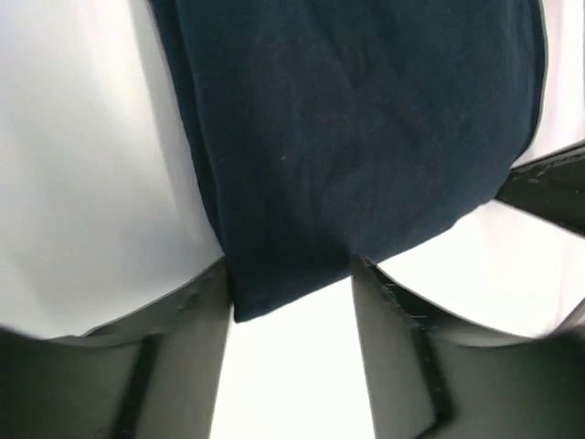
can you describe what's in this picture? a dark navy piece of fabric lies on a white surface with two blurry black gripper fingers near its corner, and another dark object pokes in from the right edge.
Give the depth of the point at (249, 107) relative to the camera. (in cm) I'd say 12.8 cm.
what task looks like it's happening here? it looks like some fabric is being handled, maybe folded or moved.
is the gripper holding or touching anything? its fingertips are at the corner of a dark blue cloth, though it's hard to tell if they've gripped it.
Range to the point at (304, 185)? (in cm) It's about 14.4 cm away.
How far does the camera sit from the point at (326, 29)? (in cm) It's 14.3 cm away.
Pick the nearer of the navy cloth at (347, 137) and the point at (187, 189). The point at (187, 189) is closer to the camera.
